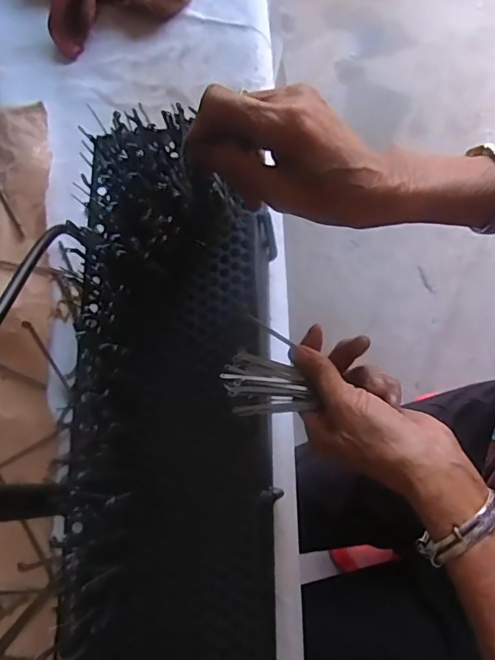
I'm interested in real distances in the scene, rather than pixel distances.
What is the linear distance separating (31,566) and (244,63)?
1.772 feet

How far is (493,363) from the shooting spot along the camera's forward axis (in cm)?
105.8

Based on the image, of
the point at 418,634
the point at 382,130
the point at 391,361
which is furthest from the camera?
the point at 382,130

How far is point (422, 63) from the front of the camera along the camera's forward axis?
1342 mm

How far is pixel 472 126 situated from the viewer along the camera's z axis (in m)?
1.237

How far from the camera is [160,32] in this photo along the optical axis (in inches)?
23.64

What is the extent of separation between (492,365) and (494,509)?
0.861 meters

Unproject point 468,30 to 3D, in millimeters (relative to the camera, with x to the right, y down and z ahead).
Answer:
(614, -826, 1369)

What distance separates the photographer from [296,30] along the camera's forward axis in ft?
4.661

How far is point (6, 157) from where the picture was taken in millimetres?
563

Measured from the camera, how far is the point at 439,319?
43.11 inches

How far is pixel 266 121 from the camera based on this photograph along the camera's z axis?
285 millimetres

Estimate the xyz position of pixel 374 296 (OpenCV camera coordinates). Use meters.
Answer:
(0.280, -0.073, 1.083)

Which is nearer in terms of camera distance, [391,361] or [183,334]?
[183,334]

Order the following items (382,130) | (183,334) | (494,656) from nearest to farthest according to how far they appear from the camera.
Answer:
1. (494,656)
2. (183,334)
3. (382,130)

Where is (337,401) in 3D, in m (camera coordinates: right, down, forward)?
(0.060, 0.047, 0.326)

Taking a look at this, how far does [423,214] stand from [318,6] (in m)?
1.357

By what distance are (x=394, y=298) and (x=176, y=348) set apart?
2.609ft

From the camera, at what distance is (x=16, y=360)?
497 mm

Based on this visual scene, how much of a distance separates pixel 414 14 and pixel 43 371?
1.423 metres

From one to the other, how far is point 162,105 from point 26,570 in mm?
476

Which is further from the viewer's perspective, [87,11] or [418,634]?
[87,11]

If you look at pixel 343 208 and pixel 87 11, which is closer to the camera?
pixel 343 208
